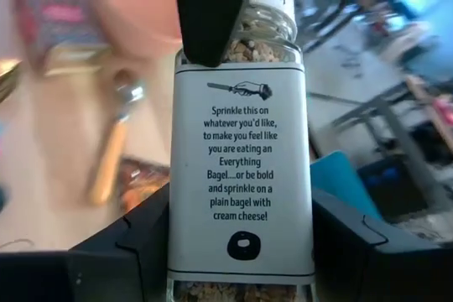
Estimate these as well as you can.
**Would it be wrong to say the part of the pink bowl @ (143,42) is in the left half of the picture?**
no

**Moving sideways, through which edge could the pink bowl @ (143,42) leave the frame after the shorter trip: left or right?**
left

